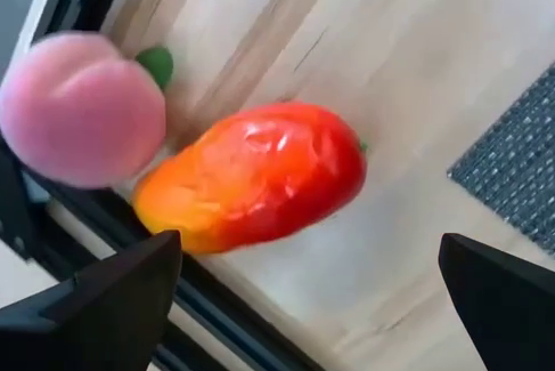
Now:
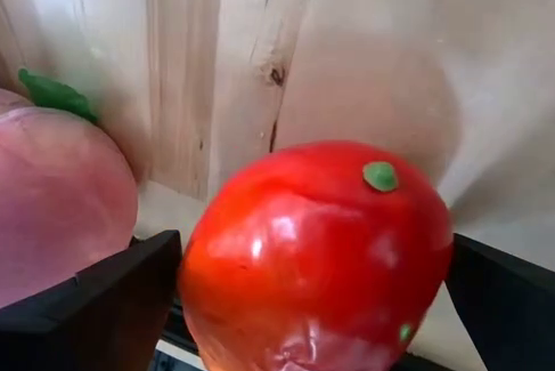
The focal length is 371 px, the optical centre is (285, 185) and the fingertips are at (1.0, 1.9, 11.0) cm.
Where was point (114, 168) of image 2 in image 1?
[159, 118]
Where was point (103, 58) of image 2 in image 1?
[190, 65]
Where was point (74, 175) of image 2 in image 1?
[140, 109]
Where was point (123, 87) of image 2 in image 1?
[191, 84]
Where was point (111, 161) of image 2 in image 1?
[159, 113]
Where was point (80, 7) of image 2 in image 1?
[199, 36]
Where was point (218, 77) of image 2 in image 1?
[251, 96]
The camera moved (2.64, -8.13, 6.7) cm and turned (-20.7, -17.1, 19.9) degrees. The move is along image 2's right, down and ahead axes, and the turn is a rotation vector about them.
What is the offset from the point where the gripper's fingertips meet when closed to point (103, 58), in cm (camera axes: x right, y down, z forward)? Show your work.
In image 1: (190, 65)
Lens distortion: small
Corrected for the turn = (190, 65) rotated by (20.7, 17.1, -19.9) degrees = (230, -68)
Shift in x = 230 − 103 = 127 px
Pixels from centre = 230 − 285 = -55 px
Depth = (focal length × move right − pixels from centre × move ahead) / shift = (371 × 2.64 − (-55) × 6.7) / 127 = (979.44 − (-368.5)) / 127 = 1347.94 / 127 = 10.6 cm
Right of the camera = (x − centre x) × depth / focal length = (103 − 285) × 10.6 / 371 = -5.2 cm
Down from the camera = (y − centre y) × depth / focal length = (58 − 185) × 10.6 / 371 = -3.6 cm
From the fingertips = (right, down, depth) − fingertips = (-5.2, -3.6, 10.6) − (1.0, 1.9, 11.0) = (-6.2, -5.5, -0.4) cm
Would the fingertips close on that exact spot? no
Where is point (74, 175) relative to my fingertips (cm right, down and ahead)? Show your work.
In image 1: (140, 109)
Lens distortion: small
Corrected for the turn = (140, 109) rotated by (20.7, 17.1, -19.9) degrees = (205, 7)
Shift in y = 7 − 175 = -168 px
Pixels from centre = 7 − 185 = -178 px
Depth = (focal length × move down − pixels from centre × move ahead) / shift = (371 × (-8.13) − (-178) × 6.7) / (-168) = (-3016.23 − (-1192.6)) / (-168) = -1823.63 / (-168) = 10.9 cm
Right of the camera = (x − centre x) × depth / focal length = (74 − 285) × 10.9 / 371 = -6.2 cm
Down from the camera = (y − centre y) × depth / focal length = (175 − 185) × 10.9 / 371 = -0.3 cm
From the fingertips = (right, down, depth) − fingertips = (-6.2, -0.3, 10.9) − (1.0, 1.9, 11.0) = (-7.2, -2.2, -0.1) cm
Would the fingertips close on that exact spot? no
